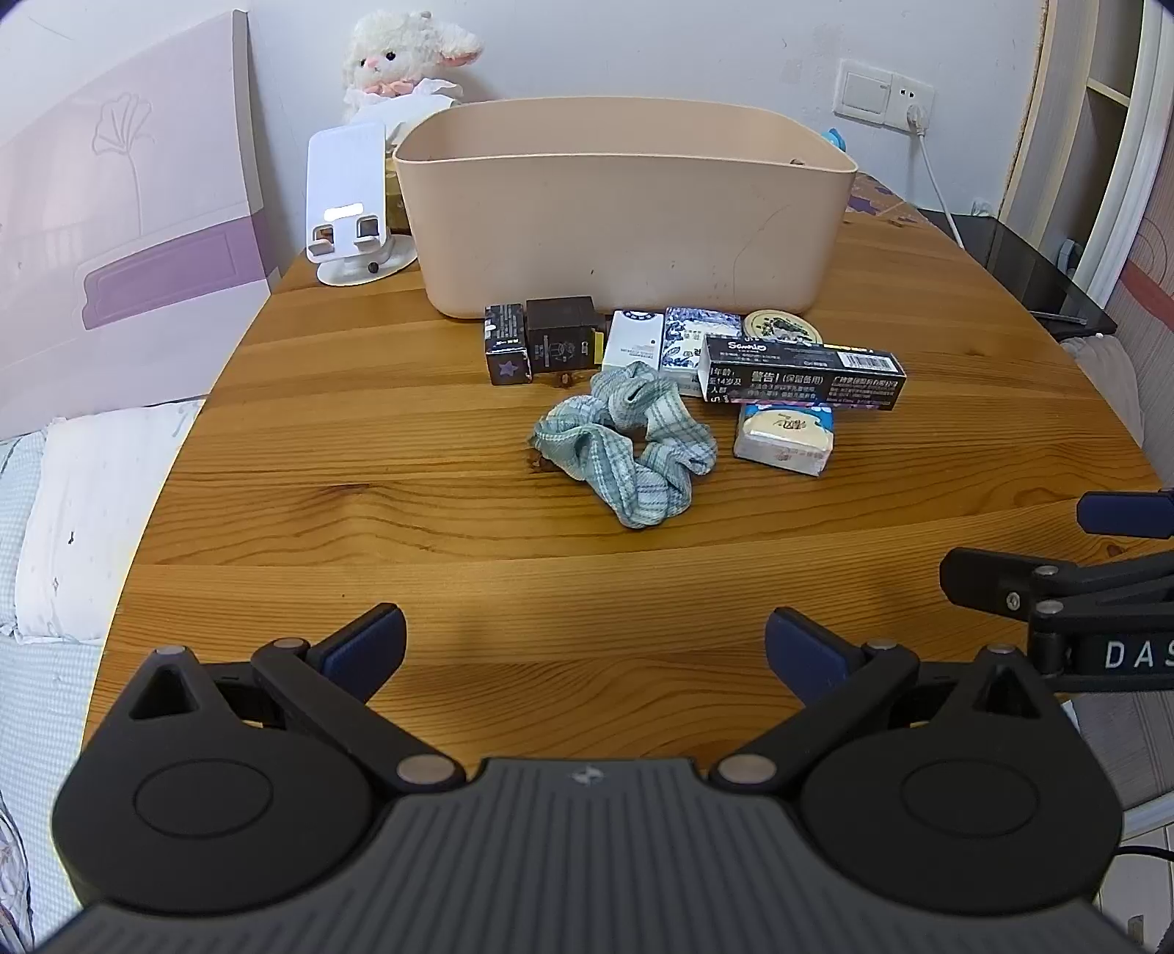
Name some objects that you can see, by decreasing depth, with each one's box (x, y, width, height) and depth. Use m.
- white wall socket: [834, 59, 101, 74]; 0.565 m
- white plush sheep: [343, 11, 140, 107]; 0.429 m
- white phone stand: [306, 123, 110, 163]; 0.362 m
- blue and white box: [602, 310, 63, 60]; 0.319 m
- blue and white box: [660, 307, 83, 91]; 0.312 m
- small black box: [525, 296, 79, 76]; 0.300 m
- small black box: [484, 304, 49, 81]; 0.296 m
- beige plastic bin: [394, 98, 463, 220]; 0.278 m
- small black box: [699, 336, 206, 74]; 0.256 m
- small wrapped soap bar: [734, 404, 99, 72]; 0.255 m

